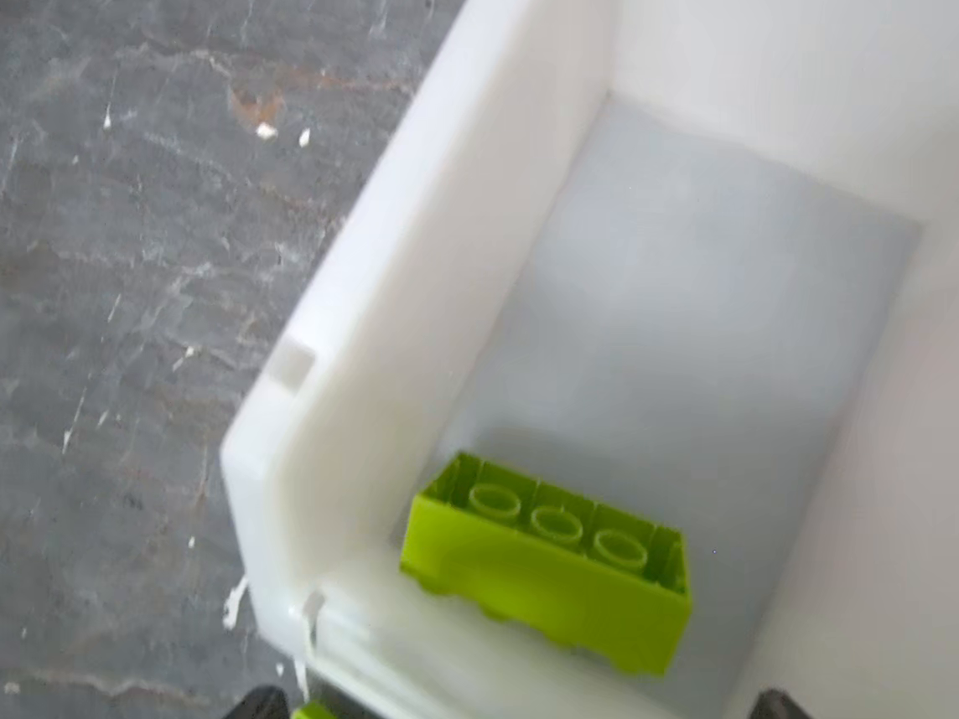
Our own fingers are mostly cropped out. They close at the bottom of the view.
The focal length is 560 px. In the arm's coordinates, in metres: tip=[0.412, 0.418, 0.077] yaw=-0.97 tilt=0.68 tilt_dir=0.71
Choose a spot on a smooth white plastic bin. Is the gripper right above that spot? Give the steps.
Smooth white plastic bin: at (844, 213)
Spot straight below the gripper: (527, 683)
Offset right in the picture ≈ 0.089 m
Offset up in the picture ≈ 0.111 m
Picture right, in the arm's axes = (cos(yaw), sin(yaw)) = (cos(-0.97), sin(-0.97)) = (0.565, -0.825)
Picture up, in the arm's axes = (-sin(yaw), cos(yaw)) = (0.825, 0.565)
Move = offset right × picture right + offset up × picture up = 0.089 × (0.565, -0.825) + 0.111 × (0.825, 0.565) = (0.142, -0.011) m
New position = tip + move = (0.412, 0.418) + (0.142, -0.011) = (0.554, 0.407) m
Distance to move = √(0.142² + (-0.011)²) = 0.142 m
Lined up (within 0.02 m)? 0.142 ≥ 0.02, so no
